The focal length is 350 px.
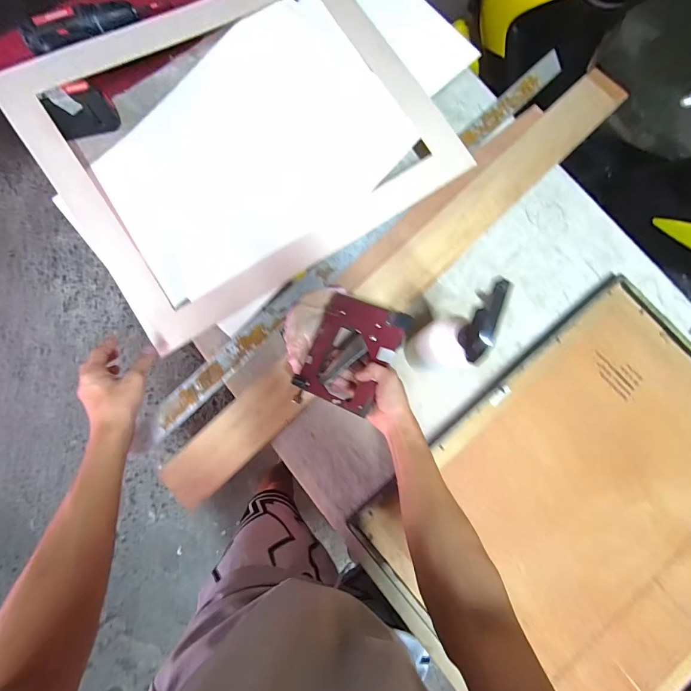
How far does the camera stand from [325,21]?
0.613 meters

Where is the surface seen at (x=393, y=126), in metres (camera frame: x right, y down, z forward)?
(0.080, -0.367, 0.589)

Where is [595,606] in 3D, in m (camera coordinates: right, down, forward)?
(0.375, 0.392, 0.527)

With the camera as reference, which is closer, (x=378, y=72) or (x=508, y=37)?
(x=378, y=72)

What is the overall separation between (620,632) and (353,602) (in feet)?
1.364

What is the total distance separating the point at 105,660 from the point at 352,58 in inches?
73.44

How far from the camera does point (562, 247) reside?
624 mm

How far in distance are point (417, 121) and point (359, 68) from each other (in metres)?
0.141

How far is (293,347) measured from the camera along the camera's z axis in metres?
0.565

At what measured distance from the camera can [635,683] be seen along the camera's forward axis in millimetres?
513

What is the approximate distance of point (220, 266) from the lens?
22.37 inches

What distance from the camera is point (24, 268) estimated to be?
4.517ft

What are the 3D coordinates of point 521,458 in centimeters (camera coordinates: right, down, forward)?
(27.8, 17.8, 55.5)

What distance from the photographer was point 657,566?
53.5 centimetres

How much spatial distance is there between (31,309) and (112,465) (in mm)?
1408

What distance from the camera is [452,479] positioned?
54.5 centimetres

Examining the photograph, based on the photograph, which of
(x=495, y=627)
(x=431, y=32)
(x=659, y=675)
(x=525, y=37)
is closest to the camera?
(x=495, y=627)

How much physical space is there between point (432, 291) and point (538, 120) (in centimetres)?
38.0

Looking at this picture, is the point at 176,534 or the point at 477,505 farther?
the point at 176,534

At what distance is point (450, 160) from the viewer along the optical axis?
1.878 ft

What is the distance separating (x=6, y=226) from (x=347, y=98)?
1596 millimetres

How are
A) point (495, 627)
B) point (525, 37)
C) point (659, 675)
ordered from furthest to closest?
1. point (525, 37)
2. point (659, 675)
3. point (495, 627)
